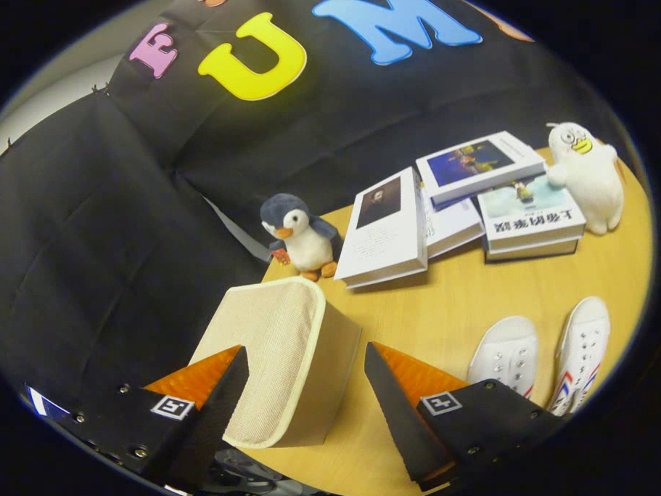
- Can you tell how far the penguin plush seen at <300, 234> is from the camera?
A) 0.516 metres
B) 1.033 metres
- A) 0.516 metres
- What distance separates the wooden table seen at <452, 303> from the camera?
A) 0.154 metres
B) 0.071 metres
C) 0.033 metres
D) 0.335 metres
- D) 0.335 metres
- How distant is the penguin plush seen at <300, 234> from the wooden table seen at <452, 303>?
A) 0.190 metres
B) 0.345 metres
- B) 0.345 metres
- Camera-wise, the spot at <347, 409> or the spot at <118, 289>, which is closer?
A) the spot at <347, 409>
B) the spot at <118, 289>
- A) the spot at <347, 409>
- camera to the spot at <449, 225> distance pls
A) 0.367 metres
B) 0.643 metres
C) 1.126 metres
D) 0.210 metres
- A) 0.367 metres
- Using depth, how far is the spot at <130, 238> from the spot at <212, 141>?
A) 0.549 metres
B) 1.163 metres
- A) 0.549 metres
